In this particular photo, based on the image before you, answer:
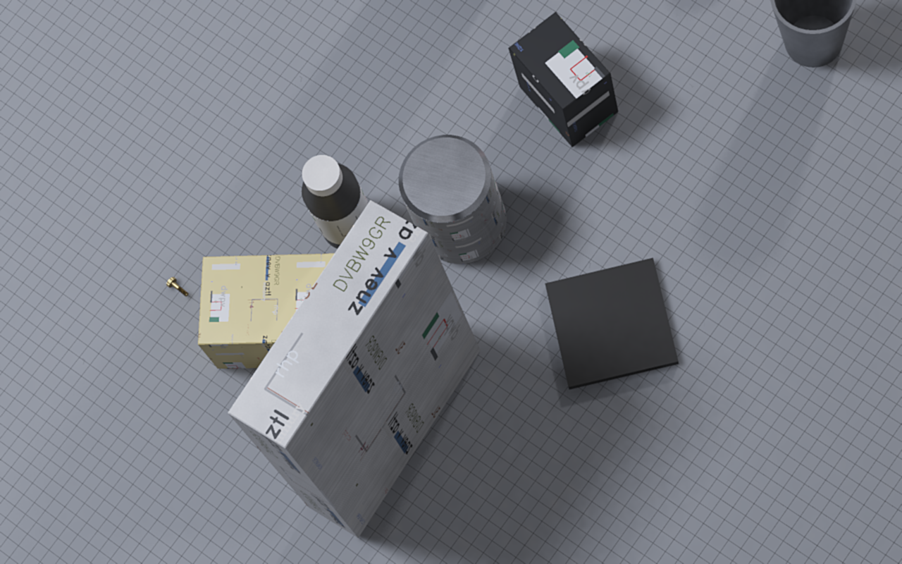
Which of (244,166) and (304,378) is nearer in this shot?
(304,378)

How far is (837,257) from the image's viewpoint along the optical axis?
6.488 feet

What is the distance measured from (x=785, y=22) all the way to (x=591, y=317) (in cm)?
28.2

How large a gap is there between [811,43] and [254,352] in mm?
512

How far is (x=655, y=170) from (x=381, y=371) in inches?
13.94

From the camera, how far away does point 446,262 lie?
6.639ft

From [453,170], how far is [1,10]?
483 mm

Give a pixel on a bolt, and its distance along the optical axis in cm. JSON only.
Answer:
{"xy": [176, 286], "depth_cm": 204.4}

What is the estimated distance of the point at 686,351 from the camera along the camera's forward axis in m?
1.971

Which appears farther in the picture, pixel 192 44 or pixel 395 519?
pixel 192 44

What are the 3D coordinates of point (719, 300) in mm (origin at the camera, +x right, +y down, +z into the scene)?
(217, 15, 1980)

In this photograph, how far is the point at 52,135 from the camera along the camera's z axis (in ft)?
6.928

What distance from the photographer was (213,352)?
197.8 centimetres

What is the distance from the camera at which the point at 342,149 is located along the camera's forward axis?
6.788ft

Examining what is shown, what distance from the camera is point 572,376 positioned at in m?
1.969

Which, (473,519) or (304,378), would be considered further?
(473,519)

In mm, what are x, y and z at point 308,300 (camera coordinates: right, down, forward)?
(-100, 13, 1723)

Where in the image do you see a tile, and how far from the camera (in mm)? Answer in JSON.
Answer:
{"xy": [611, 323], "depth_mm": 1979}

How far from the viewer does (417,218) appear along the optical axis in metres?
1.938
